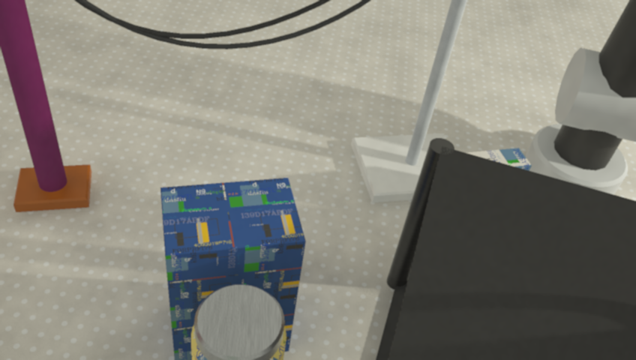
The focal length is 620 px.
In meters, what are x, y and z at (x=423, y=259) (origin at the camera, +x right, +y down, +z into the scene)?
(0.070, 0.052, 0.408)

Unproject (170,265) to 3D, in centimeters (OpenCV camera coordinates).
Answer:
(-10.3, 6.0, 43.1)

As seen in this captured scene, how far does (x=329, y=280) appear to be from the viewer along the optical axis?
61.3 centimetres

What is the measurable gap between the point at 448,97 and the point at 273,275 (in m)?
0.49

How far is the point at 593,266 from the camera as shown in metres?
0.42

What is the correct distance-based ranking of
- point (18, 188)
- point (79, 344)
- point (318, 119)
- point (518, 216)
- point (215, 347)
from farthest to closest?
point (318, 119)
point (18, 188)
point (79, 344)
point (518, 216)
point (215, 347)

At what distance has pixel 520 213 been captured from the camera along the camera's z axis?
0.45 meters

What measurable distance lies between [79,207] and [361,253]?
297 mm

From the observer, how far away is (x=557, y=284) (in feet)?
1.33

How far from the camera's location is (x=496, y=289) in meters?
0.40

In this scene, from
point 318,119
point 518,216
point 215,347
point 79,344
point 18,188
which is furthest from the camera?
point 318,119

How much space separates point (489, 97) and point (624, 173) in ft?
0.71

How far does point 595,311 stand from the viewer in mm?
393

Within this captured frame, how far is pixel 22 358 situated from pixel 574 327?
0.43 metres

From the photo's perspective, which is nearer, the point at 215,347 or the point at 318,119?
the point at 215,347

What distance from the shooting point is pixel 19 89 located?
546 millimetres

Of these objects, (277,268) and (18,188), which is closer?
(277,268)

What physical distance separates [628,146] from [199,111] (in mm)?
572

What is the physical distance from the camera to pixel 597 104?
0.66 meters

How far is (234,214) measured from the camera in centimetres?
45.5

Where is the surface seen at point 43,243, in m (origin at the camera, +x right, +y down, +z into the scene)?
(-0.270, 0.062, 0.606)

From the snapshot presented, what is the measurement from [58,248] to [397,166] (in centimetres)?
37.7
